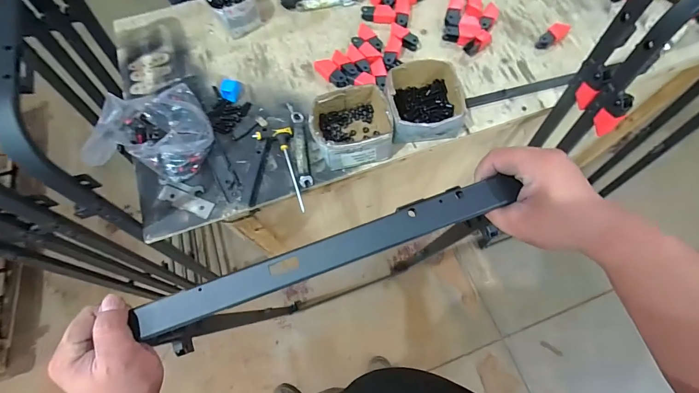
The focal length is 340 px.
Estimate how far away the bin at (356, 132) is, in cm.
71.3
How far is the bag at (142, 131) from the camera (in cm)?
69.7
